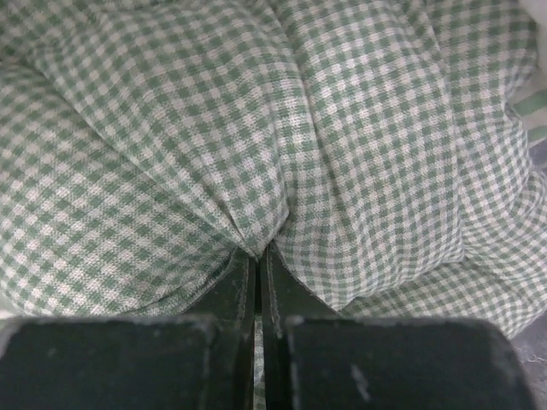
<question>The cushion at column 245, row 155 closer than 60 millimetres to the lens?</question>
<answer>nope</answer>
<question>Distance from the surface at column 253, row 40 to the surface at column 196, row 114? A rough figure will do.</question>
<answer>about 34 millimetres</answer>
<question>Looking at this photo, what's the depth of the surface at column 61, row 102? A rough figure will do.</question>
<answer>about 126 millimetres</answer>
<question>Can you tell how far the surface at column 544, row 371 is from the camera? A rough figure will do.</question>
<answer>about 286 millimetres</answer>
<question>Depth reading at the surface at column 253, row 40? A rough figure will do.</question>
<answer>about 129 millimetres</answer>
<question>Taking 60 millimetres as the threshold, is the surface at column 304, row 252 beyond it from the camera?</question>
<answer>yep</answer>
<question>does the camera sit more than 300 millimetres from the surface at column 304, row 125</question>
<answer>nope</answer>
